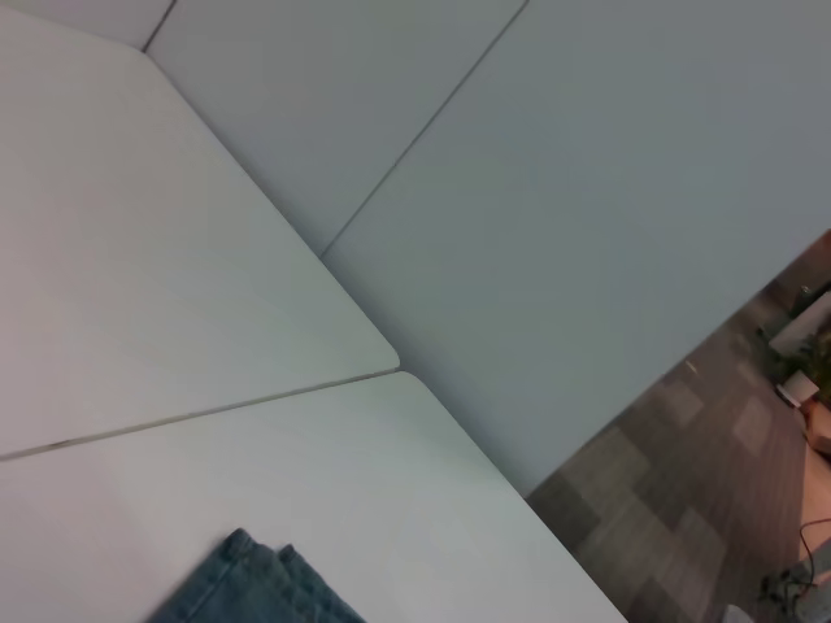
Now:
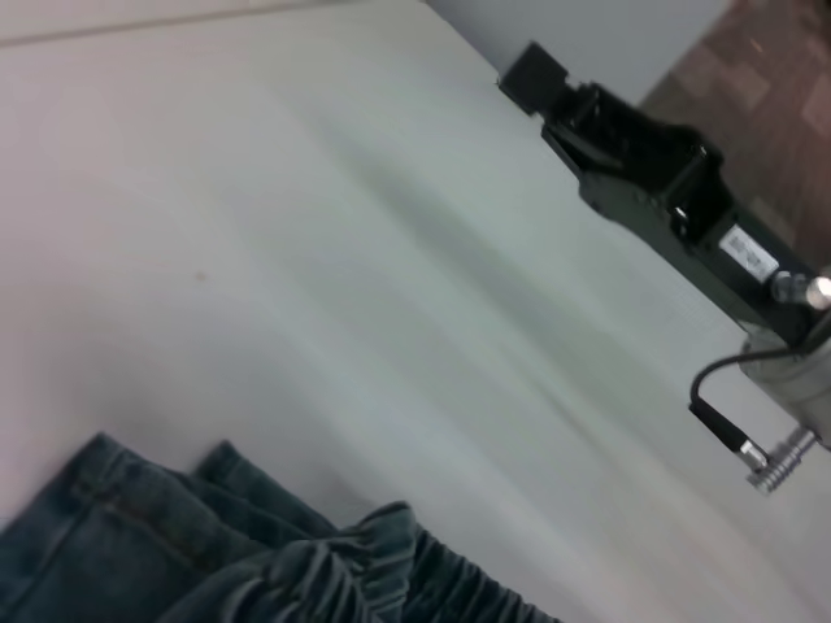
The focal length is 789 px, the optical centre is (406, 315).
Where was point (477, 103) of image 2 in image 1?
[449, 456]
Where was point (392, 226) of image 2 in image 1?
[389, 552]
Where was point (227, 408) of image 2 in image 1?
out of view
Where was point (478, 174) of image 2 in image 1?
[447, 513]
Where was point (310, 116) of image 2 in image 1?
[340, 468]
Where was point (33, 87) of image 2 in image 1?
[186, 451]
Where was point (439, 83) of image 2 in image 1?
[424, 441]
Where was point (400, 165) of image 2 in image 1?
[396, 505]
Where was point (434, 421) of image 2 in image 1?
out of view
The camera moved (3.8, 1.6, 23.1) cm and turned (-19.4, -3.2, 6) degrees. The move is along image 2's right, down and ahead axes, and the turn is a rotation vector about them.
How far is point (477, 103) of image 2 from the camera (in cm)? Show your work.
Same point in image 1: (449, 456)
Lens distortion: small
Corrected for the turn = (449, 456) rotated by (19.4, 3.2, -6) degrees = (494, 179)
Shift in y = 179 − 103 = 76 px
Pixels from centre = 179 − 315 = -136 px
Depth = (focal length × move down − pixels from centre × move ahead) ÷ shift = (789 × 1.6 − (-136) × 23.1) ÷ 76 = (1262.4 − (-3141.6)) ÷ 76 = 4404 ÷ 76 = 57.9 cm
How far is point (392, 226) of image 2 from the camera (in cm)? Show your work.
Same point in image 1: (389, 552)
Lens distortion: small
Corrected for the turn = (389, 552) rotated by (19.4, 3.2, -6) degrees = (443, 277)
Shift in x = 443 − 392 = 51 px
Pixels from centre = 443 − 406 = 37 px
Depth = (focal length × move right − pixels from centre × move ahead) ÷ shift = (789 × 3.8 − 37 × 23.1) ÷ 51 = (2998.2 − 854.7) ÷ 51 = 2143.5 ÷ 51 = 42.0 cm
